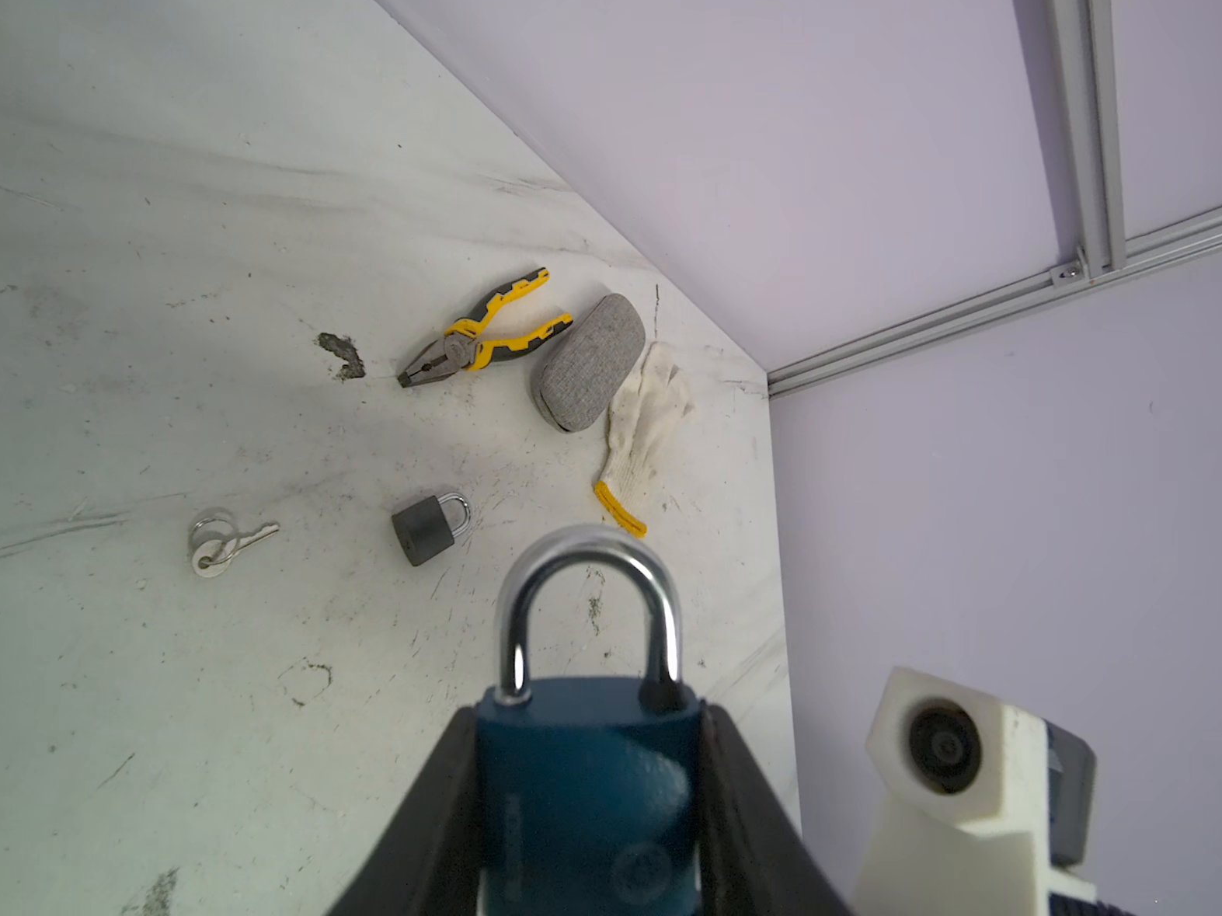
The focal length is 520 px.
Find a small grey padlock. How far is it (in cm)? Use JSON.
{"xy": [422, 525], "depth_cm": 31.5}
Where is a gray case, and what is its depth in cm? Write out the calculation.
Location: (583, 374)
Edges: (563, 339), (619, 387)
Size in pixels = sqrt((619 - 563)^2 + (387 - 339)^2) = 74 px
Actual size: about 6.1 cm
Distance from the camera = focal length * actual size / size in pixels = 520 * 6.1 / 74 = 42.9 cm
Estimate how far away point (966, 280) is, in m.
0.64
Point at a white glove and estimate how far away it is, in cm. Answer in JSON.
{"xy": [649, 405], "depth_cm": 52.1}
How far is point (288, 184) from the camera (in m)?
0.32
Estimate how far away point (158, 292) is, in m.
0.26
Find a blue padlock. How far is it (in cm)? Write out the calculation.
Location: (587, 746)
Edges: (478, 721), (699, 721)
Size in pixels = 699 - 478 = 221 px
Actual size: about 3.6 cm
Distance from the camera = focal length * actual size / size in pixels = 520 * 3.6 / 221 = 8.5 cm
